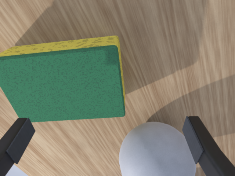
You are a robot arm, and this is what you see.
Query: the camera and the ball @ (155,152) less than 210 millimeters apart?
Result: yes
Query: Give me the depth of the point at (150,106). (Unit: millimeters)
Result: 163 millimeters
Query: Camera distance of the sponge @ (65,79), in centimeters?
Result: 11.4 centimeters
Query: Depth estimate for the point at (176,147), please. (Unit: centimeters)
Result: 12.7 centimeters
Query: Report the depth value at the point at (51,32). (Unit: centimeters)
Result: 12.7 centimeters
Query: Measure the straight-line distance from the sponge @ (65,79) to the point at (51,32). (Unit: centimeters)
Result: 4.4 centimeters
